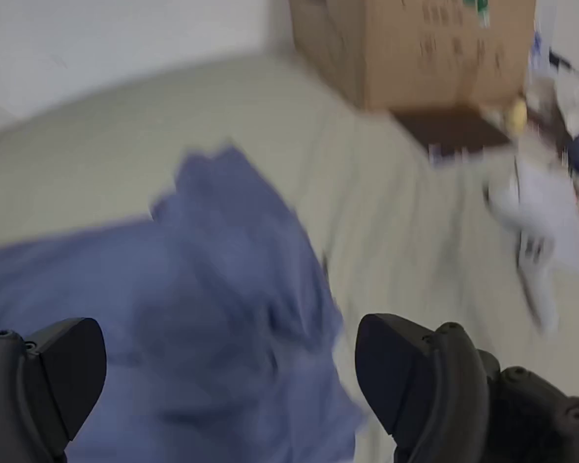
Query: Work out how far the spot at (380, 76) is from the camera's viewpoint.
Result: 481 mm
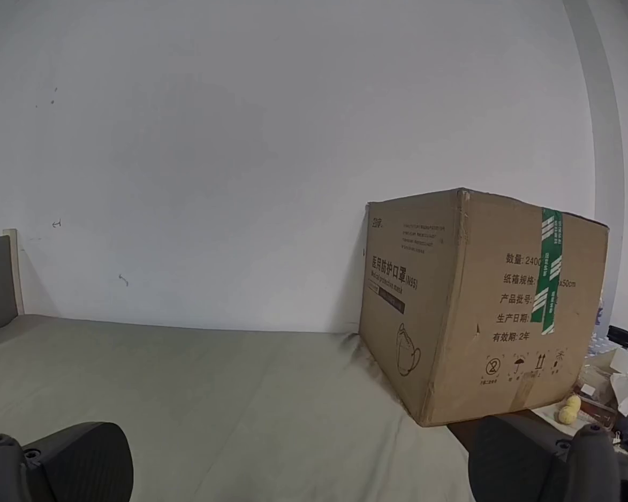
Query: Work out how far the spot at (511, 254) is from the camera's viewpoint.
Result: 533 mm
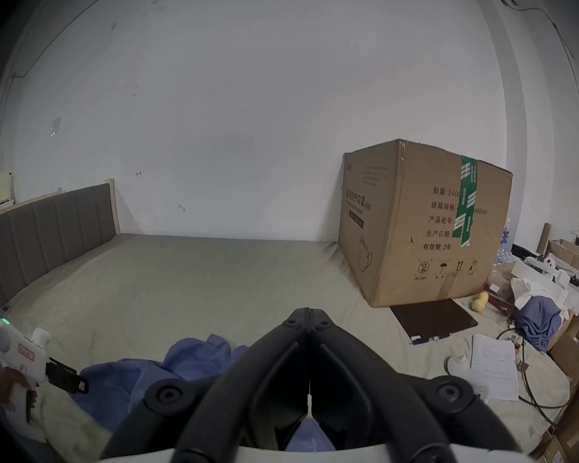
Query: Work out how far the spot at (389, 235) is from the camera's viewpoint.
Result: 493 mm
